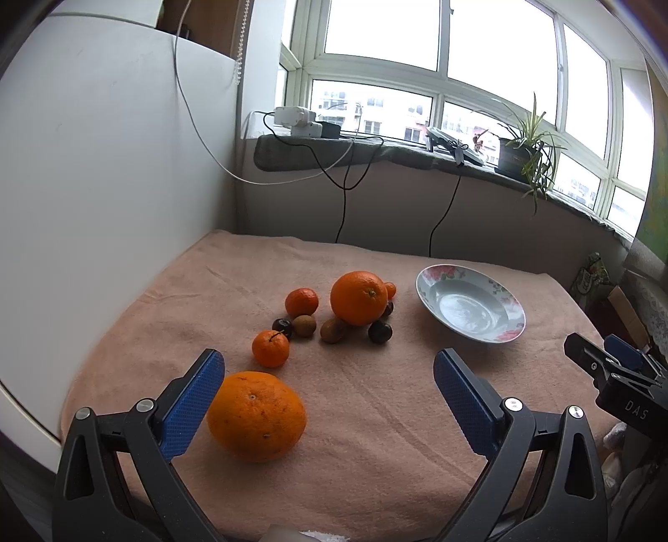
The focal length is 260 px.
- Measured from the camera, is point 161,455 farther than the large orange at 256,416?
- No.
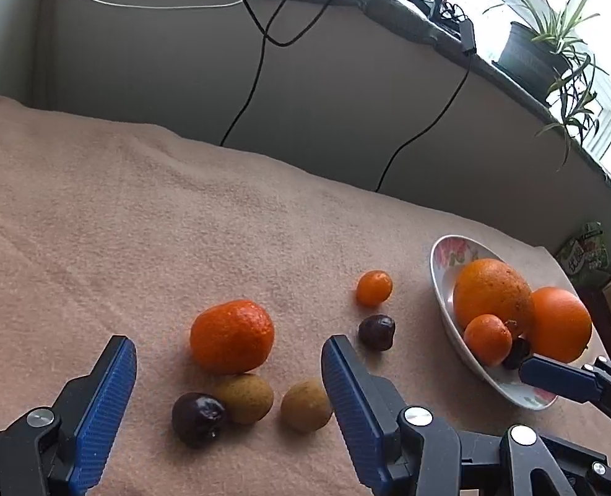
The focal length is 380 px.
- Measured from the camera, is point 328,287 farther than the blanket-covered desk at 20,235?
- Yes.
